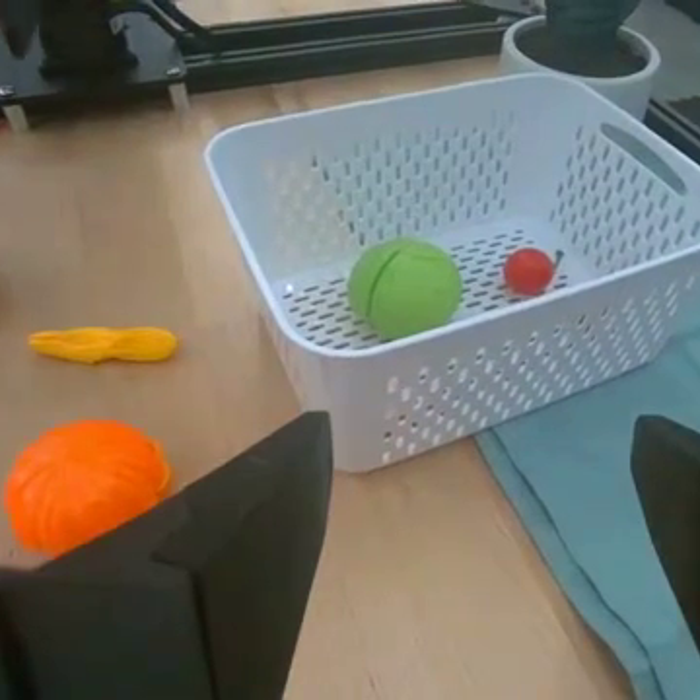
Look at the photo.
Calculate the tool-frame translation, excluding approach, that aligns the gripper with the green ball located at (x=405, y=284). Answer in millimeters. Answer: It's 20 millimeters left and 20 millimeters down in the gripper's frame.
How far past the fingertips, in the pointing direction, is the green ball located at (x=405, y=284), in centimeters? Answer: That'd be 18.1 centimeters.
